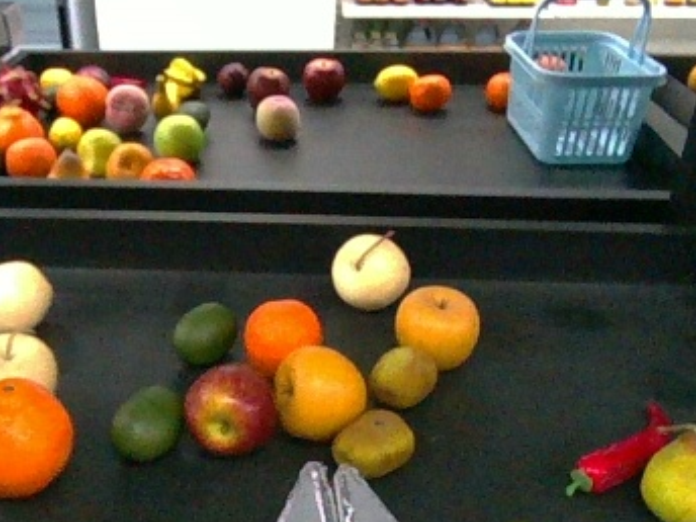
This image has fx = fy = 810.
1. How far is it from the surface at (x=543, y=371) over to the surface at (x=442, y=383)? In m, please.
0.112 m.
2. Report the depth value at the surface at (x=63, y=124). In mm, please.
1399 mm.
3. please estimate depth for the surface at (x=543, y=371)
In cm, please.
86.1 cm.
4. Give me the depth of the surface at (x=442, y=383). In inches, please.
32.7 in.
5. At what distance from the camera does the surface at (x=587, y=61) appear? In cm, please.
165.4 cm.
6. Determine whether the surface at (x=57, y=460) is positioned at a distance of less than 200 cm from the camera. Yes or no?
Yes.
